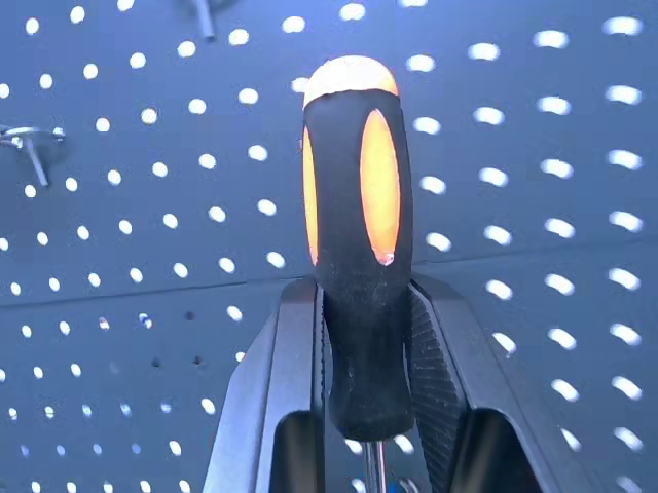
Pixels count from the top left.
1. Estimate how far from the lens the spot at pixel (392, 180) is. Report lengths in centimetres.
8.2
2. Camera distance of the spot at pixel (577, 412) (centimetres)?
14.9
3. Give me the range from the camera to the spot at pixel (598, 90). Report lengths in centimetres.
13.8
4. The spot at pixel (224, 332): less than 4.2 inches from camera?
Nope
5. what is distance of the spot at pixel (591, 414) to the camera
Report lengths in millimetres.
148
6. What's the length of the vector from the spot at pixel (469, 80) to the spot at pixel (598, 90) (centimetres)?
4.3
